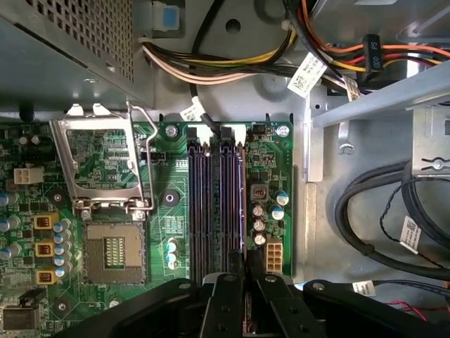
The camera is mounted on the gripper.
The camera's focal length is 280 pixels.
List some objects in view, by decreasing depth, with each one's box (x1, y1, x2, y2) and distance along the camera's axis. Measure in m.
1. black cable: [335, 168, 450, 280], 0.193 m
2. black cable: [189, 0, 224, 136], 0.185 m
3. black cable: [347, 161, 409, 189], 0.185 m
4. metal bracket: [303, 87, 327, 182], 0.184 m
5. green motherboard: [0, 122, 292, 337], 0.179 m
6. metal bracket: [50, 104, 158, 220], 0.179 m
7. black cable: [373, 280, 450, 297], 0.169 m
8. black cable: [401, 163, 450, 249], 0.167 m
9. metal bracket: [412, 107, 450, 177], 0.138 m
10. black cable: [283, 0, 342, 82], 0.130 m
11. perforated metal box: [0, 0, 153, 108], 0.084 m

